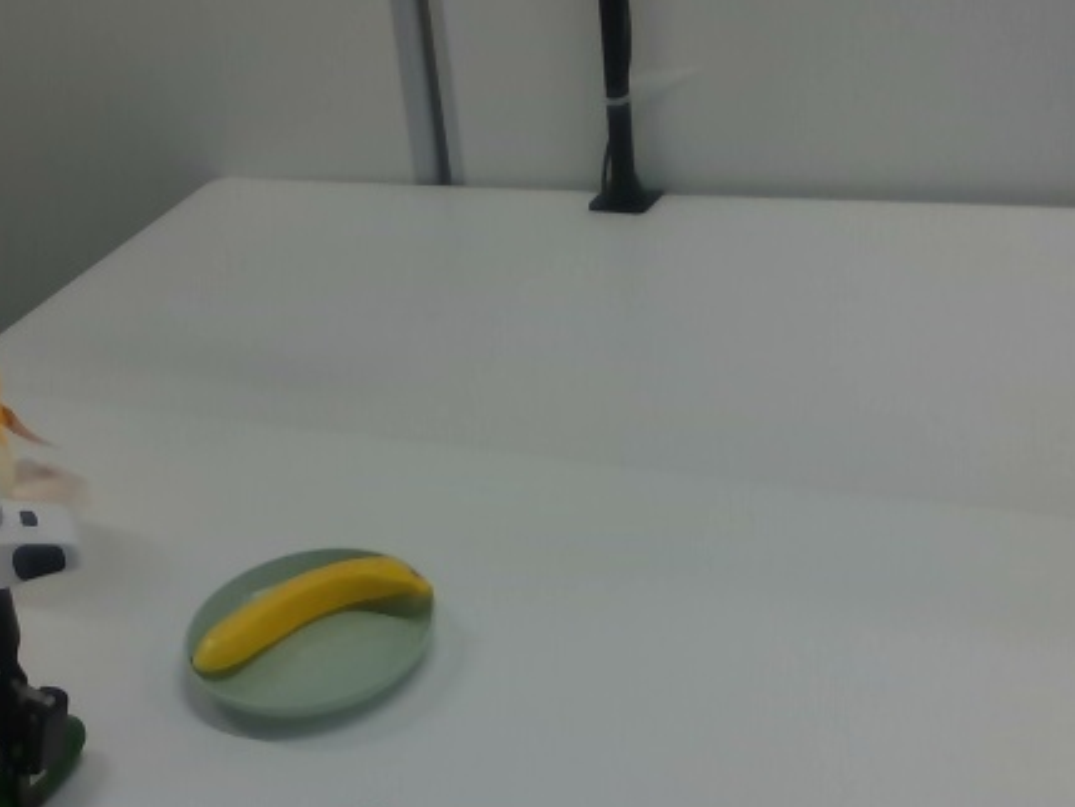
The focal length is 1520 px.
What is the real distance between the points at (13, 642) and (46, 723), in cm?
5.7
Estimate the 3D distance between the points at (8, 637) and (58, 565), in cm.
6.4
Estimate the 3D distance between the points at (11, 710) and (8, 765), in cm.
4.4
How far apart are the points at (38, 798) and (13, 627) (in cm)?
13.1
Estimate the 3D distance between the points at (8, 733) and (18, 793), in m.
0.046
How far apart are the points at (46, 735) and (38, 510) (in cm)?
14.9
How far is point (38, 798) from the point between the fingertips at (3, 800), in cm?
3.5
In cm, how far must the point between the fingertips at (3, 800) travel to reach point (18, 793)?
3.8
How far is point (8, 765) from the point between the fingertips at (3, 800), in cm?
5.5
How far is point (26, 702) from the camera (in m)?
0.999
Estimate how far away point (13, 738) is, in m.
1.023
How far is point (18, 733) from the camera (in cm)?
102.7
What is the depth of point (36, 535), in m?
0.963
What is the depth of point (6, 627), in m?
0.990
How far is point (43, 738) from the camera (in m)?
0.999
